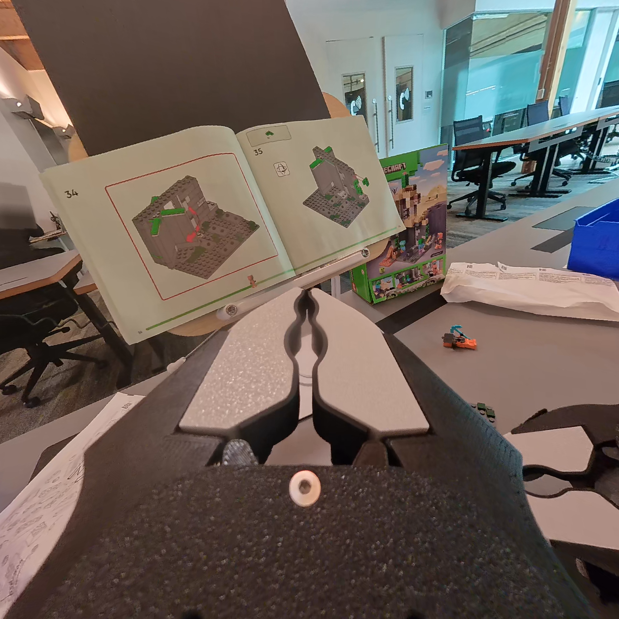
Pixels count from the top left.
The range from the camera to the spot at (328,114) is 35.4 cm.
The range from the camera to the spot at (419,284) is 56.6 cm.
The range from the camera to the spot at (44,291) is 132.0 cm.
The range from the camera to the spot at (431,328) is 45.4 cm.
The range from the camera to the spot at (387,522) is 4.5 cm.
